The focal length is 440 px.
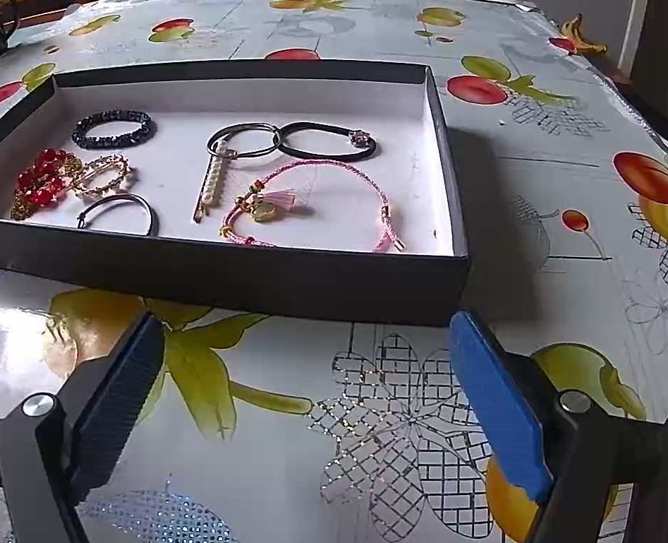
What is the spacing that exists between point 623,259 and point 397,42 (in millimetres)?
312

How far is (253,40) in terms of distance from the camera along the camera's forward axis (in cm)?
39.8

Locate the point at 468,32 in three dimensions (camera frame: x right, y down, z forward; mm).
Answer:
(159, -263, 421)

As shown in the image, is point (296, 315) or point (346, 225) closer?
point (296, 315)

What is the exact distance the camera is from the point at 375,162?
0.247 meters

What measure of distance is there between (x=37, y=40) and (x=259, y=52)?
0.412 m

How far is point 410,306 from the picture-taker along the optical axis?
164 millimetres

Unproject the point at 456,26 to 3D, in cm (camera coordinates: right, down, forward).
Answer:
(14.9, -27.8, 43.3)

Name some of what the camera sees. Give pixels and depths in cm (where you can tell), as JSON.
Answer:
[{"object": "black hair tie", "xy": [326, 141]}, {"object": "fruit-print cloth", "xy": [379, 448], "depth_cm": 14.4}, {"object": "pink cord bracelet", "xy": [308, 205]}, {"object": "silver bangle", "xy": [121, 213]}, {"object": "shallow black tray", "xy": [209, 275], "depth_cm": 16.2}, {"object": "pearl hair clip", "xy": [213, 183], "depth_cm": 22.9}]

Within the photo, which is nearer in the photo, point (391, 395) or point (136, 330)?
point (136, 330)

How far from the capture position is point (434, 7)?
1.601ft

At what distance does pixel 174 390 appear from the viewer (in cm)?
15.6

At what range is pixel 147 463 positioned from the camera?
0.136 m

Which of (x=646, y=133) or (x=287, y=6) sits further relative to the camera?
(x=287, y=6)

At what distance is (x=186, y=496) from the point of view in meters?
0.129

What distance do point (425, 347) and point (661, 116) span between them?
242.3 centimetres

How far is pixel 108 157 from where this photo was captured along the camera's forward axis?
0.785 feet

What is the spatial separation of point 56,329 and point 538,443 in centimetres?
19.2
